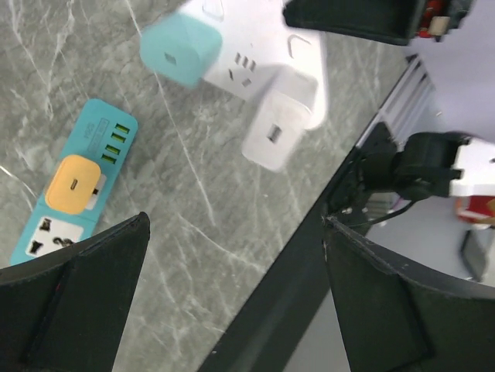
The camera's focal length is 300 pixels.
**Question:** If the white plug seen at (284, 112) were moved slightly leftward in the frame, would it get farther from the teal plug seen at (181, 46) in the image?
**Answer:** No.

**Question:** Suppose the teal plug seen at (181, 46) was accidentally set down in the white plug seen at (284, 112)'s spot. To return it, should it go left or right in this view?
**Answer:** Left.

